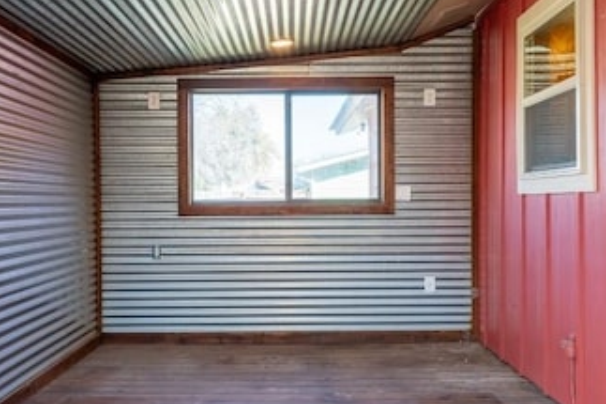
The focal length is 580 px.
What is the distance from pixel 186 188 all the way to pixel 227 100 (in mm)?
830

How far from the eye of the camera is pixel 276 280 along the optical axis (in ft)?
15.8

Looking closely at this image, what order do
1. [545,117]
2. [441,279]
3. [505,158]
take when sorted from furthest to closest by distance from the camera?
[441,279] > [505,158] > [545,117]

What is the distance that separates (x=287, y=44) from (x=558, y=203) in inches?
88.8

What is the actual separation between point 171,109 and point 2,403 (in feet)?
8.40

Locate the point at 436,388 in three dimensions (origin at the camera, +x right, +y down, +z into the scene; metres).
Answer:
(0.84, 1.17, 3.65)

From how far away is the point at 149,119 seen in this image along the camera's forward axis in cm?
483

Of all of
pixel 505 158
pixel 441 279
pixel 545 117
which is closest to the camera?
pixel 545 117

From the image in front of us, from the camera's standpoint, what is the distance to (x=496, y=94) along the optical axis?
13.9 feet

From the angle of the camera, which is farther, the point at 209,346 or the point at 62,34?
the point at 209,346

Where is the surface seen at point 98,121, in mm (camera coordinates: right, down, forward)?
(-1707, -671, 4820)

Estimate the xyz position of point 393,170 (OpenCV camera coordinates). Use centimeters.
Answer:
(74, -26, 479)

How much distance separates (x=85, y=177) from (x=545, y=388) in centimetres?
363

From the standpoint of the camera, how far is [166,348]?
469 cm

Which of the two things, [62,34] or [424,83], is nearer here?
[62,34]

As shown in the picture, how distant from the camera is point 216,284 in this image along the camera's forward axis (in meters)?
4.83

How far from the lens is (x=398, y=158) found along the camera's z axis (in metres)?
4.79

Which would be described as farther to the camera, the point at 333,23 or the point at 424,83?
the point at 424,83

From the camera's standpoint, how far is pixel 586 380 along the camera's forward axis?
9.77ft

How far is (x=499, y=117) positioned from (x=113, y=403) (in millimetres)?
3185

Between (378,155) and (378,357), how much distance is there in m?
1.65

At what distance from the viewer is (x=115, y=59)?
4.38 metres

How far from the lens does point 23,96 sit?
3.62 metres
